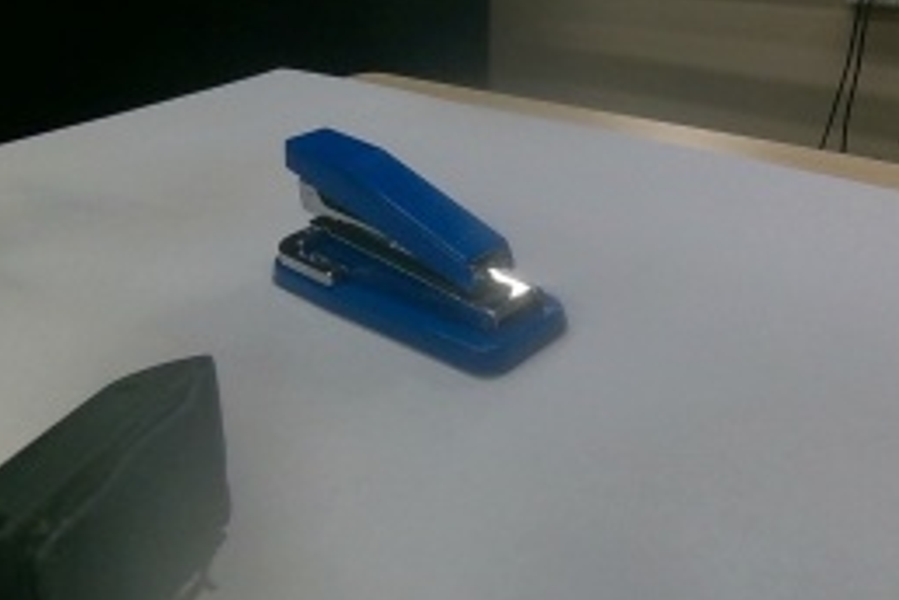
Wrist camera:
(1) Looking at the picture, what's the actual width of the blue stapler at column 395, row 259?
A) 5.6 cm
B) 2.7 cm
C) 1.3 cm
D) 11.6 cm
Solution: A) 5.6 cm
